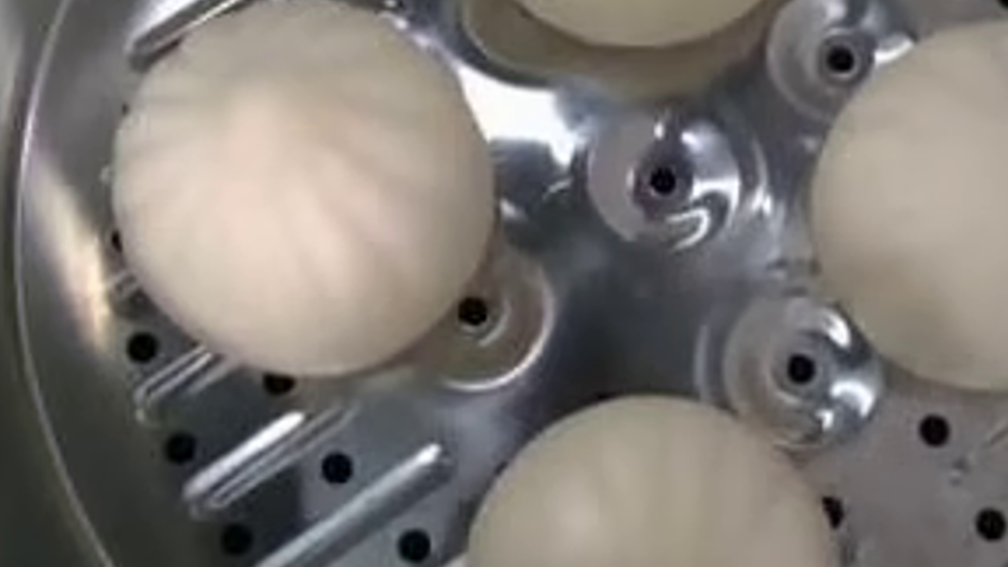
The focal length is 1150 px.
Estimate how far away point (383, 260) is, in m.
0.212
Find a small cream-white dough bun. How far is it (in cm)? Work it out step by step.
Pixel: (299, 180)
Endpoints: (152, 71), (450, 304)
Span in pixels = √((450 - 152)² + (304 - 71)²) = 378 px
True span ≈ 7.0 cm
Depth = focal length · true span / span in pixels = 1150 · 7.0 / 378 = 21.3 cm
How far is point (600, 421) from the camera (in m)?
0.241
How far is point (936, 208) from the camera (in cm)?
21.8
